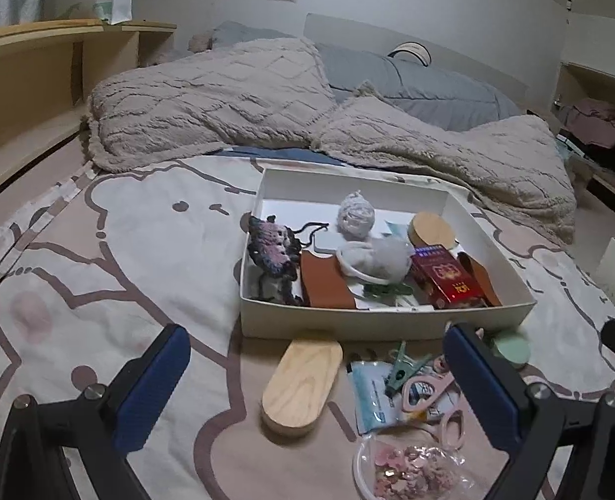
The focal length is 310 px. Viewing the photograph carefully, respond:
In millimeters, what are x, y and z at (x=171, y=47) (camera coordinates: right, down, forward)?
(-601, -868, 1008)

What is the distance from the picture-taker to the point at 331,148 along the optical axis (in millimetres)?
636

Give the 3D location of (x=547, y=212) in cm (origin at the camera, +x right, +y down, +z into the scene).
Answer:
(52.8, -7.6, 51.2)

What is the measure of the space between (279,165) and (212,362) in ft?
1.338

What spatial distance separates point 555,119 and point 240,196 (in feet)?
5.552

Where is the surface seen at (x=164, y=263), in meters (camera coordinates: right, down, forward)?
(-0.152, 0.015, 0.298)

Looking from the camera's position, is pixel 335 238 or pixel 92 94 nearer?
pixel 335 238

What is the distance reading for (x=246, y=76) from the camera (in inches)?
26.08

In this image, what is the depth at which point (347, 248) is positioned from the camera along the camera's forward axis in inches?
13.43

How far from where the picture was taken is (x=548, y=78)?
3.515 feet

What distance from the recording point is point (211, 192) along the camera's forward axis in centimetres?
45.3

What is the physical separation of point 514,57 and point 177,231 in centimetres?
167.6

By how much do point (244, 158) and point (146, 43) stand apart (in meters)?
0.990

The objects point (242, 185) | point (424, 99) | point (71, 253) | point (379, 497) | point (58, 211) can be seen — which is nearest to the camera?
point (379, 497)

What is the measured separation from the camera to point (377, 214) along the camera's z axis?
0.470 metres

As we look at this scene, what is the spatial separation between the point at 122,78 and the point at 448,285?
0.748m

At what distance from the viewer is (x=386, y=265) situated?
30.5 centimetres

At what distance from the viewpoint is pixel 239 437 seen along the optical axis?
0.597ft

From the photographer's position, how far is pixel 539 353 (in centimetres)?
26.4

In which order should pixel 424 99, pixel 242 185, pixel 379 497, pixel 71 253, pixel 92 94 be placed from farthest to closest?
1. pixel 424 99
2. pixel 92 94
3. pixel 242 185
4. pixel 71 253
5. pixel 379 497

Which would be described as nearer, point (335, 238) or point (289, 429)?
point (289, 429)

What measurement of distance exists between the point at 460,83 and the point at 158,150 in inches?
39.82
